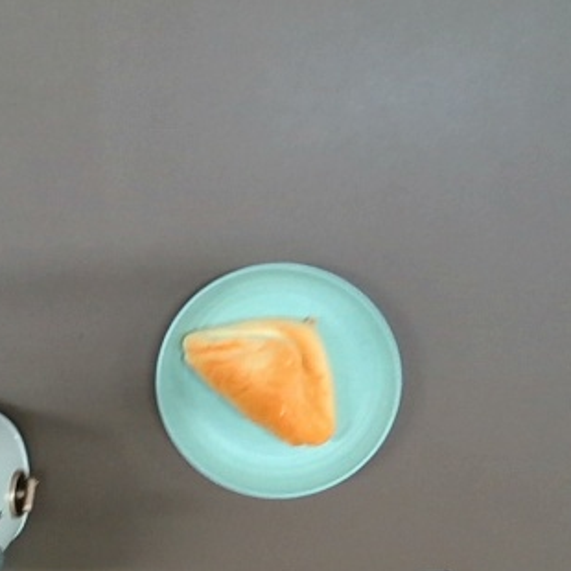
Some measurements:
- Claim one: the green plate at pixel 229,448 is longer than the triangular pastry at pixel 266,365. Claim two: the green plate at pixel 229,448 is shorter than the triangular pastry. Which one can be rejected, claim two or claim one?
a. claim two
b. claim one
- a
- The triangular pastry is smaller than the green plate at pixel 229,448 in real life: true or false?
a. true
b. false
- a
